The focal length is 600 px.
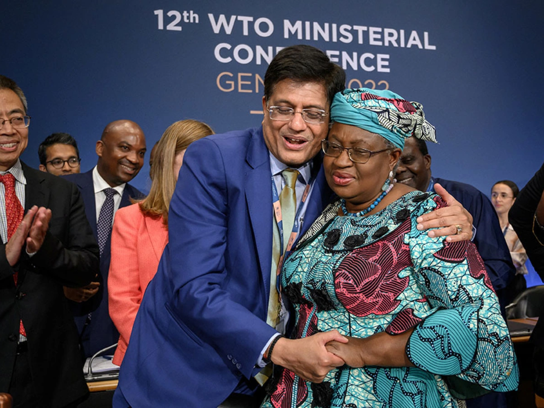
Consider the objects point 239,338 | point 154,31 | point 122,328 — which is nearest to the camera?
point 239,338

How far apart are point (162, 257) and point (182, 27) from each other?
3.45m

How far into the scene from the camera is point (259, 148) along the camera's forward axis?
1.94 meters

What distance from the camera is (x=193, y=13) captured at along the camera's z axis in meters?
5.04

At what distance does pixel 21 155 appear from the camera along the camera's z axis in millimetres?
4768

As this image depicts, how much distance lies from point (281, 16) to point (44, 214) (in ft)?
12.0

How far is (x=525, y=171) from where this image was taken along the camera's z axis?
614cm

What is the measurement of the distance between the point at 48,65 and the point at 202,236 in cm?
354

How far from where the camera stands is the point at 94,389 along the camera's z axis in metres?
2.63

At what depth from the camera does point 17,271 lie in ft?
7.80

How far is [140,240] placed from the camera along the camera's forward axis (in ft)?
9.71

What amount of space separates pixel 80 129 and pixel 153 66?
80 centimetres

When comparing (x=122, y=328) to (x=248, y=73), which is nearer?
(x=122, y=328)

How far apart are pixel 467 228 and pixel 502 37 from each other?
5.04m

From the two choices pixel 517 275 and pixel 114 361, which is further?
pixel 517 275

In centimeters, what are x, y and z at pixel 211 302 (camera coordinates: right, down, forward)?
(-17, 28, 169)

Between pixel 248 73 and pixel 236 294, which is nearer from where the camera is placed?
pixel 236 294

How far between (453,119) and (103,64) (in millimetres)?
3291

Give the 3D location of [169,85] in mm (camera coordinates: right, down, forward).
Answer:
(-870, -1008, 5028)

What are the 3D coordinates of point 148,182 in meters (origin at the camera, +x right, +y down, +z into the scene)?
(-0.76, -0.13, 3.62)

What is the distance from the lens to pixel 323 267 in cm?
169

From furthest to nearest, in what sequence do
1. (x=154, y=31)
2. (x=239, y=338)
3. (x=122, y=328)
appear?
1. (x=154, y=31)
2. (x=122, y=328)
3. (x=239, y=338)

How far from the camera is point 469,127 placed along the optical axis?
5896 mm
